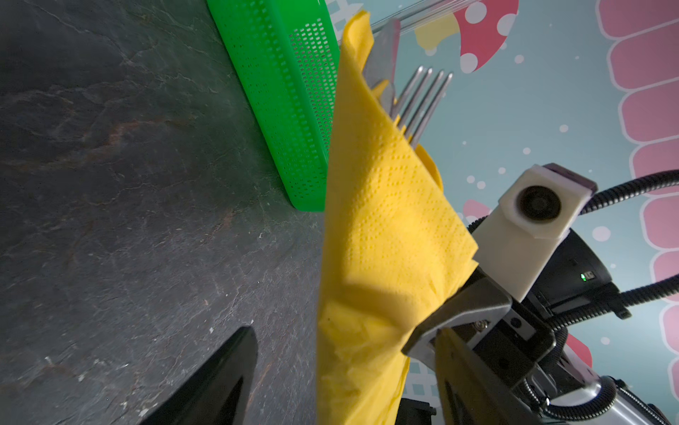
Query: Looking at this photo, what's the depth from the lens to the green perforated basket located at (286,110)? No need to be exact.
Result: About 30 centimetres
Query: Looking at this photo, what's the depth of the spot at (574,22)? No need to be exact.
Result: About 52 centimetres
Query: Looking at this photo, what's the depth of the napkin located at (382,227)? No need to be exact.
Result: About 8 centimetres
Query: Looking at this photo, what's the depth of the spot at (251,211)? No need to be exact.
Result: About 30 centimetres
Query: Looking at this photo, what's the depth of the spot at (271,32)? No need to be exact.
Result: About 27 centimetres
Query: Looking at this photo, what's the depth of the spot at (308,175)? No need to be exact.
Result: About 34 centimetres
